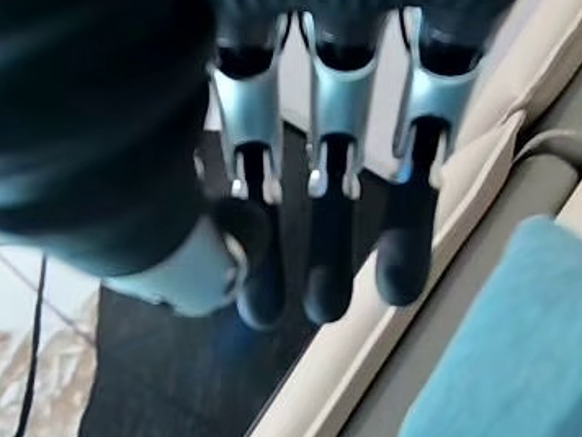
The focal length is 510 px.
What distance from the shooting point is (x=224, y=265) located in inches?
3.87

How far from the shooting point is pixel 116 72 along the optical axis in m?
0.060

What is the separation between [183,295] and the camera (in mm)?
93

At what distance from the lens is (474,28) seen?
103mm

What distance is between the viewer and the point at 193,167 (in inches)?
3.05

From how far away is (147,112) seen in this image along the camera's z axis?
0.065 meters

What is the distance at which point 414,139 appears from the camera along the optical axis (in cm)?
13.4

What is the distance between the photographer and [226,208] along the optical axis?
0.113 meters

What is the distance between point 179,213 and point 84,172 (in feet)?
0.057

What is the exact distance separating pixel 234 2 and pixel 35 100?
0.030m

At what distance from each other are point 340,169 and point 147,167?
8.2 cm

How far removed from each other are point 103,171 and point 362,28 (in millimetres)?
72

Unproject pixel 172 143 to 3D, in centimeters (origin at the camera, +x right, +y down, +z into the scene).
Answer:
(-1.6, -1.0, 7.0)

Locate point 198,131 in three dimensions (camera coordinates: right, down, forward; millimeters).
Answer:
(-13, -12, 74)

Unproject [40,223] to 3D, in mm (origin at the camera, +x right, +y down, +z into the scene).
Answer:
(-33, 1, 69)

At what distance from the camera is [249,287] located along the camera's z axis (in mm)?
137
